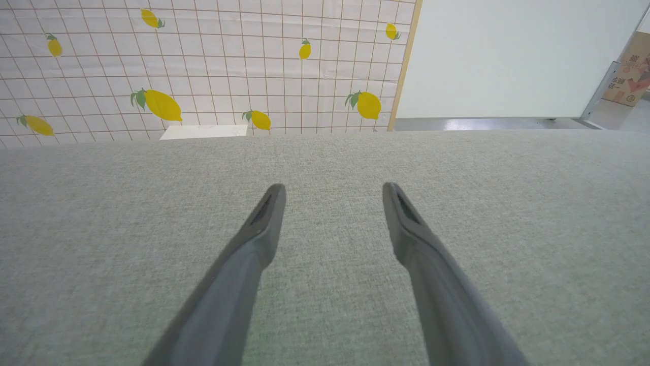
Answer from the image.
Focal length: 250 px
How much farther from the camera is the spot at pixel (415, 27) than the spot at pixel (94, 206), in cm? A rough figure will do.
~52 centimeters

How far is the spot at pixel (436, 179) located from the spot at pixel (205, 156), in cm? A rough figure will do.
~20 centimeters

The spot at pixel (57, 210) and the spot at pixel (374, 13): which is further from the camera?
the spot at pixel (374, 13)

